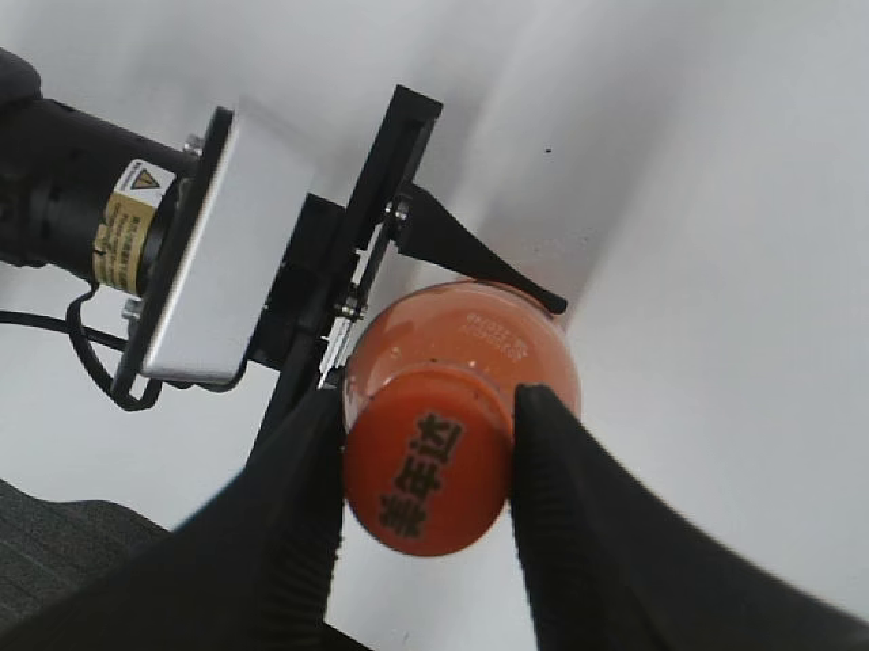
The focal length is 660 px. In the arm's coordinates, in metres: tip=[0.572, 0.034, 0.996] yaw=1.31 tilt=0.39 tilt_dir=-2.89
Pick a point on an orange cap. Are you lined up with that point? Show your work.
Orange cap: at (429, 444)
Where the gripper would land: (431, 440)
Error right in the image ~ 0.001 m
Error up in the image ~ 0.002 m
Image right, in the arm's axes = (cos(yaw), sin(yaw)) = (cos(1.31), sin(1.31)) = (0.258, 0.966)
Image up, in the arm's axes = (-sin(yaw), cos(yaw)) = (-0.966, 0.258)
Move = error right * image right + error up * image up = 0.001 * (0.258, 0.966) + 0.002 * (-0.966, 0.258) = (-0.002, 0.001) m
Target = tip + move = (0.572, 0.034) + (-0.002, 0.001) = (0.570, 0.035) m
Length of the move = sqrt((-0.002)**2 + 0.001**2) = 0.002 m
Lined up (within 0.02 m)? 0.002 < 0.02, so yes
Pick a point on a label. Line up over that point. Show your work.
Label: at (133, 202)
Where the gripper would land: (431, 440)
Error right in the image ~ -0.118 m
Error up in the image ~ 0.049 m
Image right, in the arm's axes = (cos(yaw), sin(yaw)) = (cos(1.31), sin(1.31)) = (0.258, 0.966)
Image up, in the arm's axes = (-sin(yaw), cos(yaw)) = (-0.966, 0.258)
Move = error right * image right + error up * image up = -0.118 * (0.258, 0.966) + 0.049 * (-0.966, 0.258) = (-0.078, -0.101) m
Target = tip + move = (0.572, 0.034) + (-0.078, -0.101) = (0.494, -0.067) m
Length of the move = sqrt((-0.078)**2 + (-0.101)**2) = 0.128 m
Lined up to begin with (within 0.02 m)? 0.128 >= 0.02, so no
